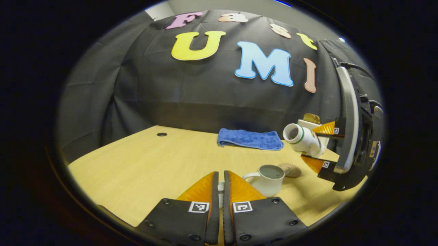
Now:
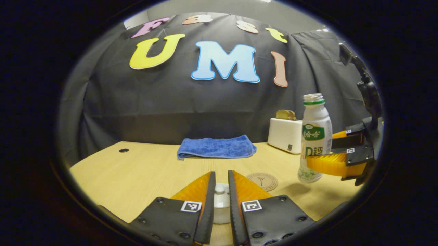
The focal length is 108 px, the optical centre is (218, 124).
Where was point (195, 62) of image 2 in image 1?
[238, 61]
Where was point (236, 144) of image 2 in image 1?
[268, 138]
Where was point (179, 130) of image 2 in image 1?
[218, 120]
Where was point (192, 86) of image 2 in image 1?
[234, 82]
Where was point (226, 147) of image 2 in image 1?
[259, 139]
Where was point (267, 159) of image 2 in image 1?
[291, 154]
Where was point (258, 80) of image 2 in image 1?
[292, 84]
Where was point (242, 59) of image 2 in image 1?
[279, 63]
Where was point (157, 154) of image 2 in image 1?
[197, 140]
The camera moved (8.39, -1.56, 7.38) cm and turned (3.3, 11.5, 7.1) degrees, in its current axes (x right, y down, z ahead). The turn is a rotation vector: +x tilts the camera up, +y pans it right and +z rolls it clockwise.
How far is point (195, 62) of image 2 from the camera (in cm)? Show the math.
In image 1: (238, 61)
Lens distortion: too large to triangulate
Estimated depth: about 51.3 cm
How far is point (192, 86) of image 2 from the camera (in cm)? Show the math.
In image 1: (234, 82)
Lens distortion: too large to triangulate
Estimated depth: about 53.0 cm
